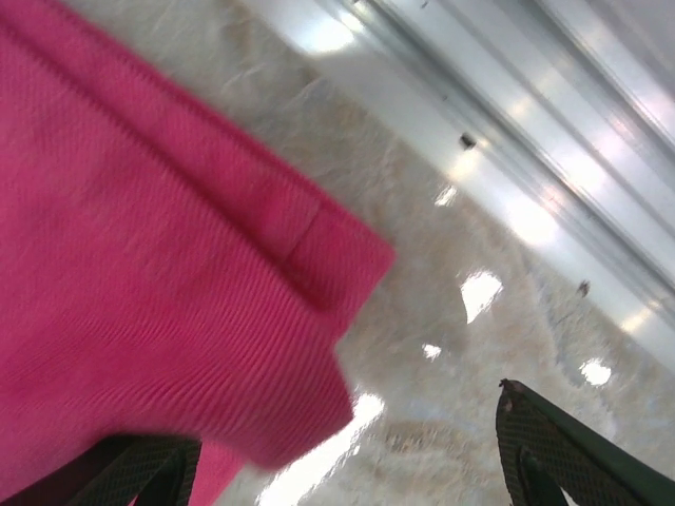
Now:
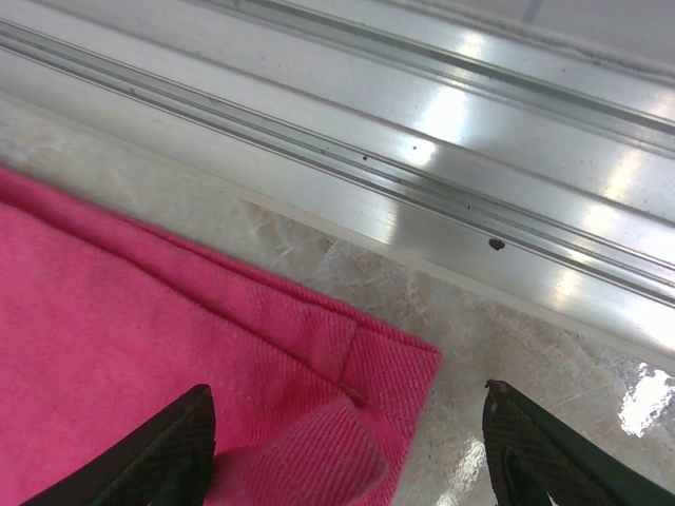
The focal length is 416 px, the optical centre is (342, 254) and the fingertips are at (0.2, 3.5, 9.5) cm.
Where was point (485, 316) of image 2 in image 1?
[450, 207]
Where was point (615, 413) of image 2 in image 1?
[522, 319]
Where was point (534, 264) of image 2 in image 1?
[497, 174]
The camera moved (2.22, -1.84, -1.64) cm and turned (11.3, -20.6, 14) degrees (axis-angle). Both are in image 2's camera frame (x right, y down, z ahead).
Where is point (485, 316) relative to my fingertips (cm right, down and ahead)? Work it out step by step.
Same point in image 1: (450, 207)
Lens distortion: small
Corrected for the turn = (450, 207) rotated by (-11.3, 20.6, -14) degrees = (624, 239)
Disparity in x = 624 - 485 = 139 px
Pixels from centre = 624 - 342 = 282 px
Depth = (focal length * move right - pixels from centre * move ahead) / disparity = (416 * 2.22 - 282 * (-1.64)) / 139 = (923.52 - (-462.48)) / 139 = 1386 / 139 = 10.0 cm
Right of the camera = (x - centre x) * depth / focal length = (485 - 342) * 10.0 / 416 = 3.4 cm
Down from the camera = (y - centre y) * depth / focal length = (316 - 254) * 10.0 / 416 = 1.5 cm
Offset = (right, down, depth) - fingertips = (3.4, 1.5, 10.0) - (0.2, 3.5, 9.5) = (3.2, -2.0, 0.5) cm
Between the fingers? maybe
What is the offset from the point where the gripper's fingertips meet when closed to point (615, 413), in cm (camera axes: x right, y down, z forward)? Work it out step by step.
Same point in image 1: (522, 319)
Lens distortion: small
Corrected for the turn = (522, 319) rotated by (-11.3, 20.6, -14) degrees = (787, 354)
Disparity in x = 787 - 615 = 172 px
Pixels from centre = 787 - 342 = 445 px
Depth = (focal length * move right - pixels from centre * move ahead) / disparity = (416 * 2.22 - 445 * (-1.64)) / 172 = (923.52 - (-729.8)) / 172 = 1653.32 / 172 = 9.6 cm
Right of the camera = (x - centre x) * depth / focal length = (615 - 342) * 9.6 / 416 = 6.3 cm
Down from the camera = (y - centre y) * depth / focal length = (413 - 254) * 9.6 / 416 = 3.7 cm
Offset = (right, down, depth) - fingertips = (6.3, 3.7, 9.6) - (0.2, 3.5, 9.5) = (6.1, 0.2, 0.1) cm
Between the fingers? no
